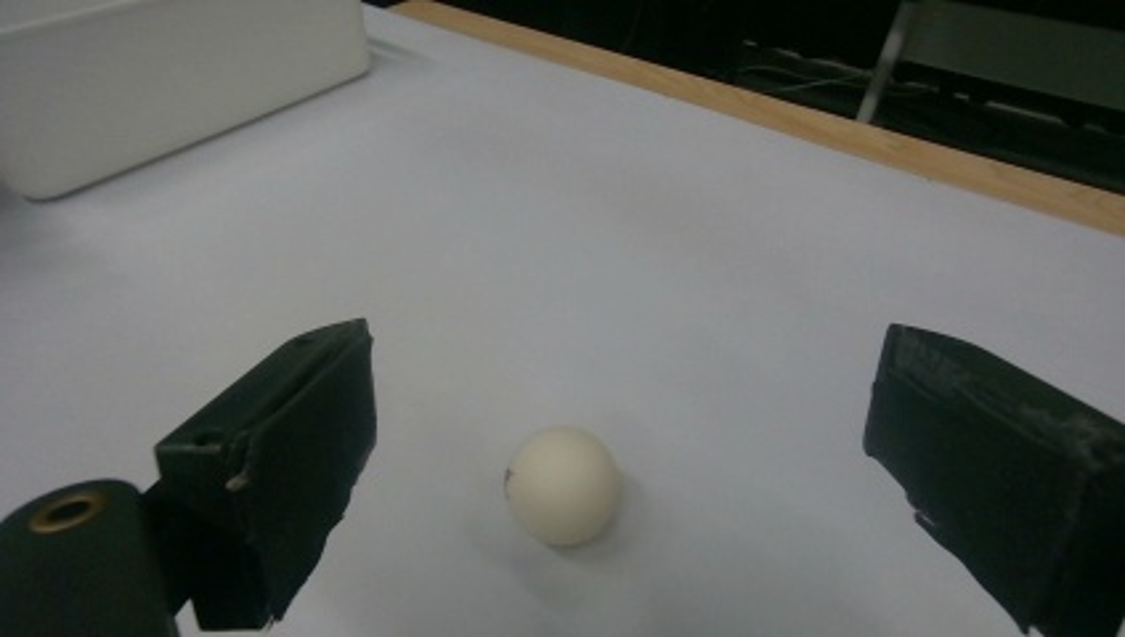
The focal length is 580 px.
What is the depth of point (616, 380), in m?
0.261
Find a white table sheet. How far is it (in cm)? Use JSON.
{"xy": [627, 269], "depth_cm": 31.4}
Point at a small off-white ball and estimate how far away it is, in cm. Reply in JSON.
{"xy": [563, 476], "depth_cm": 18.9}
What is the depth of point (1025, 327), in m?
0.287
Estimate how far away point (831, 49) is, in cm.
183.1
